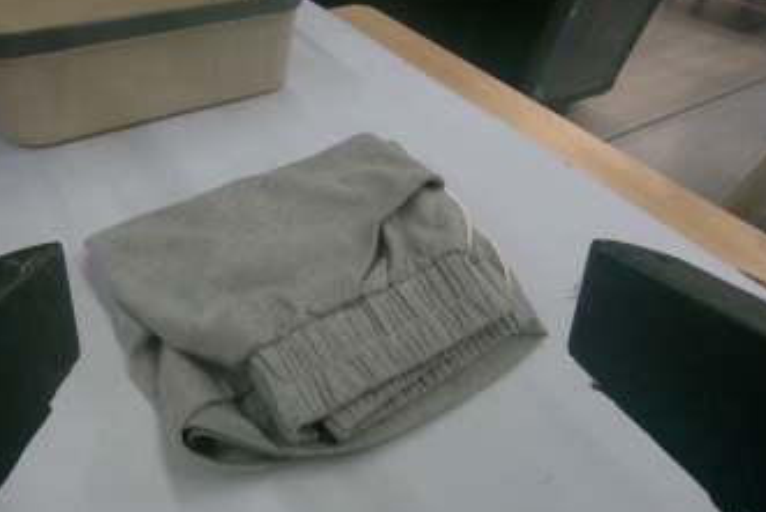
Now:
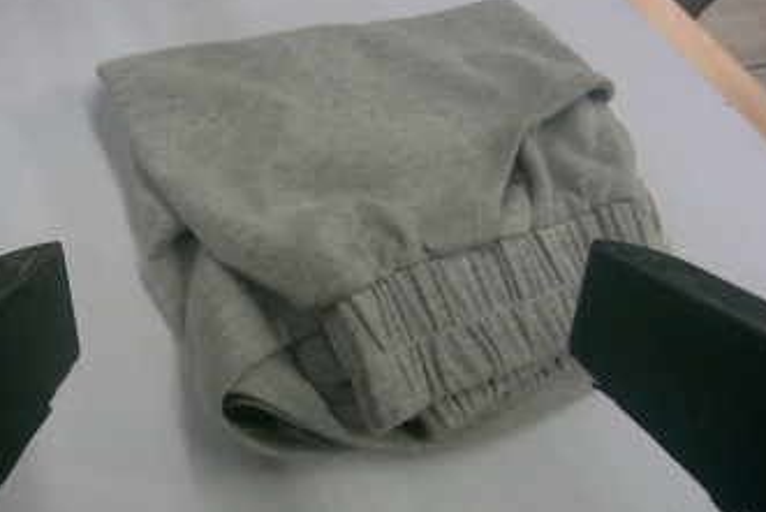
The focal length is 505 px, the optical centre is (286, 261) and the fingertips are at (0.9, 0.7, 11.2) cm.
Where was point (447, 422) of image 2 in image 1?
[343, 426]
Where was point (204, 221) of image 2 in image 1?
[161, 324]
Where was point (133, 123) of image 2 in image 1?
[110, 272]
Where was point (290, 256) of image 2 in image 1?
[215, 333]
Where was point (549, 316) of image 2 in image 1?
[409, 341]
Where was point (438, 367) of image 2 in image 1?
[329, 388]
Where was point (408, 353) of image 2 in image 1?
[305, 382]
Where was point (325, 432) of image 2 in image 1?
[256, 446]
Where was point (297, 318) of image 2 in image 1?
[237, 379]
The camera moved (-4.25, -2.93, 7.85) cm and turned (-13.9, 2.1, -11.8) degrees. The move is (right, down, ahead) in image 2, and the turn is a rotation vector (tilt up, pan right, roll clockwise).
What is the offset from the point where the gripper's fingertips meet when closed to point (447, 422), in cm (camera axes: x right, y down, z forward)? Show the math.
In image 1: (343, 426)
Lens distortion: small
With the camera's turn undone = (343, 426) rotated by (13.9, -2.1, 11.8) degrees = (301, 304)
Disparity in x = 301 - 447 = -146 px
Pixels from centre = 301 - 286 = 15 px
Depth = (focal length · move right - pixels from centre · move ahead) / disparity = (505 · (-4.25) - 15 · 7.85) / (-146) = (-2146.25 - 117.75) / (-146) = -2264 / (-146) = 15.5 cm
Right of the camera = (x - centre x) · depth / focal length = (447 - 286) · 15.5 / 505 = 4.9 cm
Down from the camera = (y - centre y) · depth / focal length = (422 - 261) · 15.5 / 505 = 4.9 cm
Offset = (right, down, depth) - fingertips = (4.9, 4.9, 15.5) - (0.9, 0.7, 11.2) = (4.0, 4.2, 4.3) cm
Between the fingers? no
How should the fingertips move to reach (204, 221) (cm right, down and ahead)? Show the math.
In image 1: (161, 324)
Lens distortion: small
With the camera's turn undone = (161, 324) rotated by (13.9, -2.1, 11.8) degrees = (143, 172)
Disparity in x = 143 - 204 = -61 px
Pixels from centre = 143 - 286 = -143 px
Depth = (focal length · move right - pixels from centre · move ahead) / disparity = (505 · (-4.25) - (-143) · 7.85) / (-61) = (-2146.25 - (-1122.55)) / (-61) = -1023.7 / (-61) = 16.8 cm
Right of the camera = (x - centre x) · depth / focal length = (204 - 286) · 16.8 / 505 = -2.7 cm
Down from the camera = (y - centre y) · depth / focal length = (221 - 261) · 16.8 / 505 = -1.3 cm
Offset = (right, down, depth) - fingertips = (-2.7, -1.3, 16.8) - (0.9, 0.7, 11.2) = (-3.6, -2.0, 5.6) cm
Between the fingers? no
